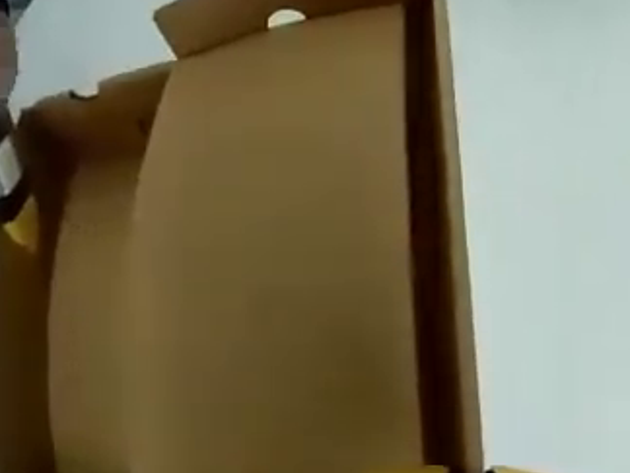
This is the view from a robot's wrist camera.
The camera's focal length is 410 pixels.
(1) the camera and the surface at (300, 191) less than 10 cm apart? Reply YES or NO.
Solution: NO
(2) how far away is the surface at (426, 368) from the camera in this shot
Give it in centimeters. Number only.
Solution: 13.6
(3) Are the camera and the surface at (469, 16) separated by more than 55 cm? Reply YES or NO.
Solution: NO
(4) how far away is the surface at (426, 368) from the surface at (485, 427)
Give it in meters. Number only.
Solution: 0.134
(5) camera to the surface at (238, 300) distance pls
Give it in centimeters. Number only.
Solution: 16.1
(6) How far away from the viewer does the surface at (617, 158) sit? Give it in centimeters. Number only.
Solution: 27.2
